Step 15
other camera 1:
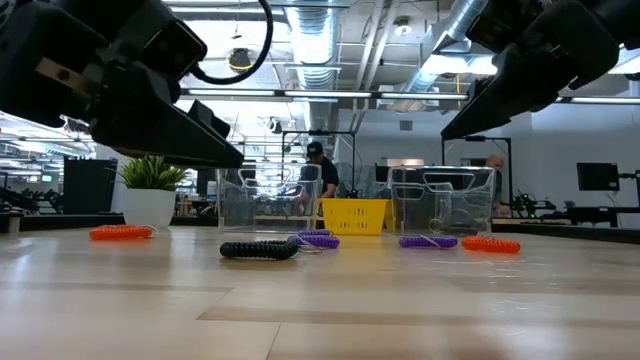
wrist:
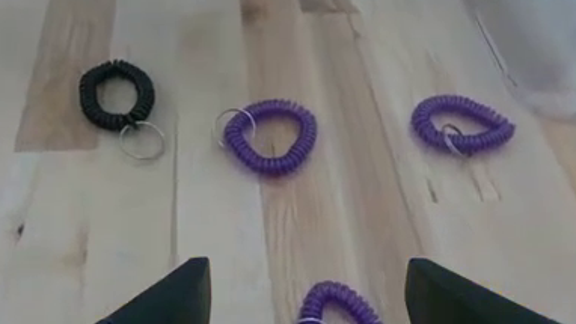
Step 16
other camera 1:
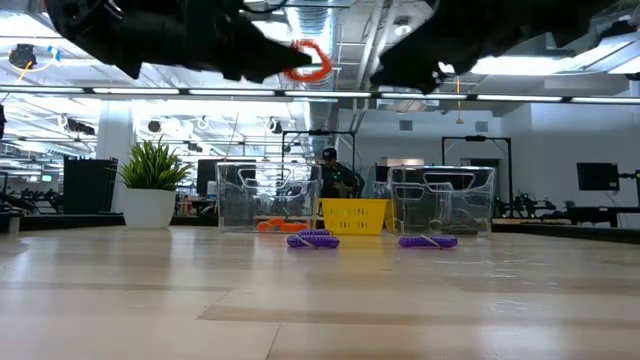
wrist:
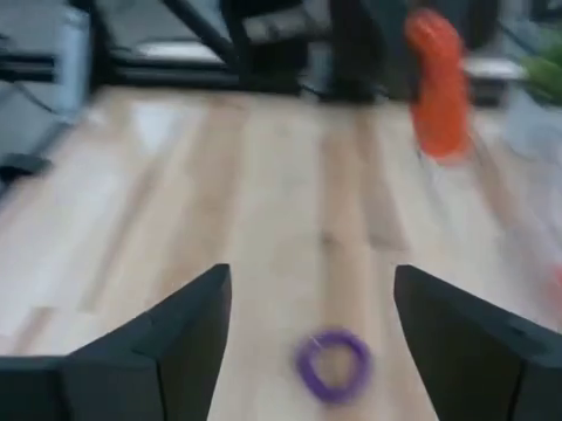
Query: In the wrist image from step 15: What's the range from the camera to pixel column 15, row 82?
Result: 287 millimetres
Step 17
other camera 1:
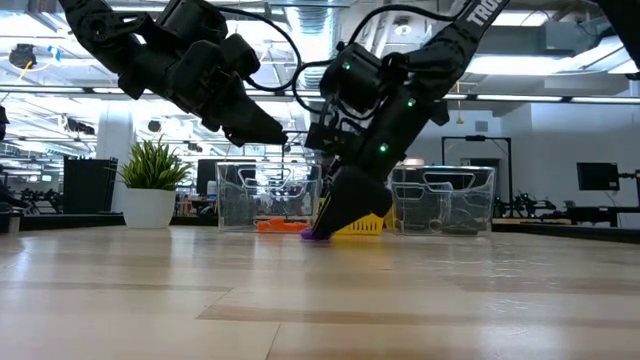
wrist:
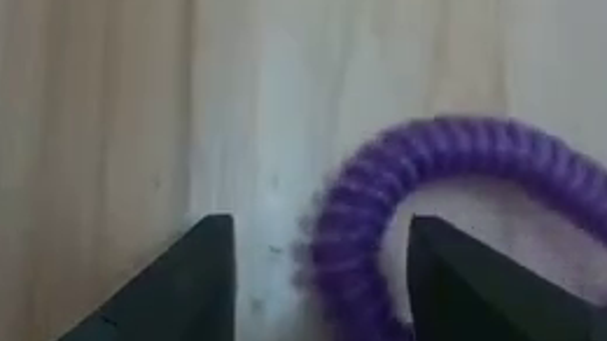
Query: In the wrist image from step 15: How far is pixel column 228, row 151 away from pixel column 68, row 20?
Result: 154 millimetres
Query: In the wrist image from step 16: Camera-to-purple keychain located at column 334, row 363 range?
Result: 263 millimetres
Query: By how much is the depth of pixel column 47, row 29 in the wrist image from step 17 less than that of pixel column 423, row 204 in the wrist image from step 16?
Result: 283 millimetres
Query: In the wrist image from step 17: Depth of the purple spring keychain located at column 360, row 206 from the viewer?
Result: 112 millimetres
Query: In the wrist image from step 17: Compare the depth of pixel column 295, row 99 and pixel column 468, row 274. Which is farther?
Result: pixel column 295, row 99
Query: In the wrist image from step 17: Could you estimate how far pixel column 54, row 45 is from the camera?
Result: 106 millimetres
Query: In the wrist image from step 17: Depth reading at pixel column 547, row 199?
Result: 118 millimetres
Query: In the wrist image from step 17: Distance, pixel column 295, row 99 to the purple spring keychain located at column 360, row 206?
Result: 19 millimetres
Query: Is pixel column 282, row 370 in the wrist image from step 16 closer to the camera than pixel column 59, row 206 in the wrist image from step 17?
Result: no
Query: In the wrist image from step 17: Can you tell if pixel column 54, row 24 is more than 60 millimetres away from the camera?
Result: yes
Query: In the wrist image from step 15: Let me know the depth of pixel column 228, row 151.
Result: 269 millimetres
